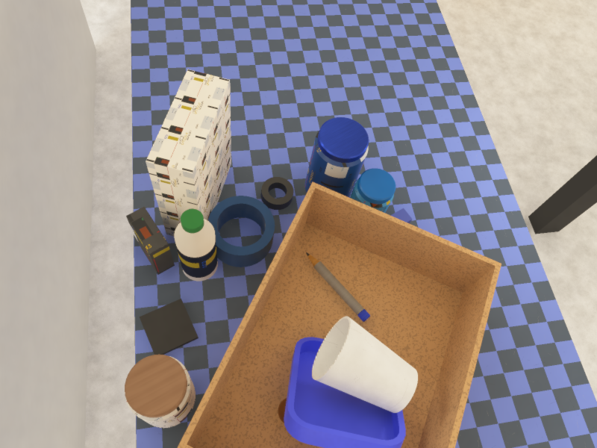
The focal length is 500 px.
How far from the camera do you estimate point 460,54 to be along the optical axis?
2.38 meters

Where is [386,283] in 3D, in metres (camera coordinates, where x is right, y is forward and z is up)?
(0.145, 0.812, -0.097)

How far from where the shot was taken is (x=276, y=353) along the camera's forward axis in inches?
29.17

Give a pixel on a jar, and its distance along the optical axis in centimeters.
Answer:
(160, 390), 59.3 centimeters

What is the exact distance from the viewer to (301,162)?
35.65 inches

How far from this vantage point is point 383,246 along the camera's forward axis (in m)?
0.80

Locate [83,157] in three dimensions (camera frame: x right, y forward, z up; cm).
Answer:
(-75.9, 174.9, 23.5)

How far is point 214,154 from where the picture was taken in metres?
0.72

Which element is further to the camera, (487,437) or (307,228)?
(307,228)

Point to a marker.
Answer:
[339, 289]

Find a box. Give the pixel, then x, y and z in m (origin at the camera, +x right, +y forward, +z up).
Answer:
(151,240), at (-0.212, 0.713, -0.024)

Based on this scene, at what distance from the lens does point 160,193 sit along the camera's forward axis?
0.69 meters

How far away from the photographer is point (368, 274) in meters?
0.82

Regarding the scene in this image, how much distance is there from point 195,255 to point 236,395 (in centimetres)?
20.8

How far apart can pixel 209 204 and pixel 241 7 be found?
526mm

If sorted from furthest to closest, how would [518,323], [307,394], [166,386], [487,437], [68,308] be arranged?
1. [68,308]
2. [518,323]
3. [487,437]
4. [307,394]
5. [166,386]

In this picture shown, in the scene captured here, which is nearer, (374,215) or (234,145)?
(374,215)

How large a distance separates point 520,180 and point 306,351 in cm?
167.0

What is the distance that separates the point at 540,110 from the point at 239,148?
1876mm

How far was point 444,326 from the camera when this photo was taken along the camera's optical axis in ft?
2.59
